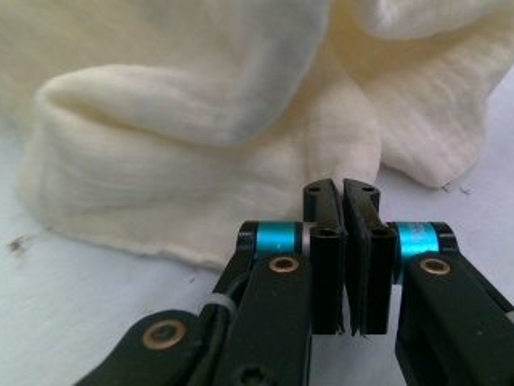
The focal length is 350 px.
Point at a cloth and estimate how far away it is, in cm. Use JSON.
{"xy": [155, 164], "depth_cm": 9.3}
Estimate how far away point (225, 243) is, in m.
0.096
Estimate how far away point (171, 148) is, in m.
0.099
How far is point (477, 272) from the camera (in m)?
0.071
